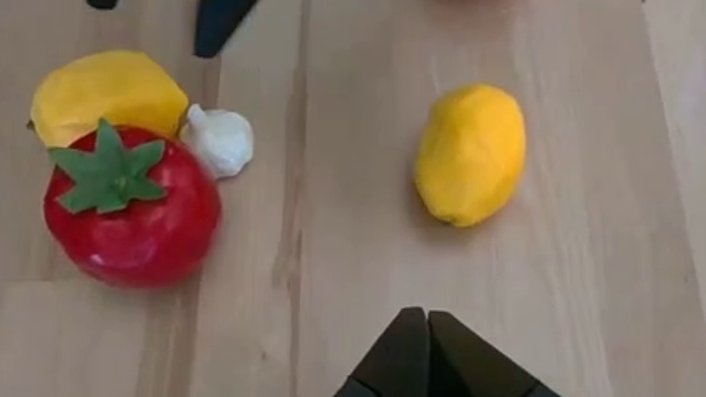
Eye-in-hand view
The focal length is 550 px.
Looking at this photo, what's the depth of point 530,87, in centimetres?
28.7
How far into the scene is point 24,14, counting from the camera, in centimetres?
32.4
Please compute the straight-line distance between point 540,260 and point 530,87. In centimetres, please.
9.5
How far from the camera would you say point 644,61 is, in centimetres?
29.0
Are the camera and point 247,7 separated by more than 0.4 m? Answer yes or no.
No
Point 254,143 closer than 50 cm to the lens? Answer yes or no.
Yes
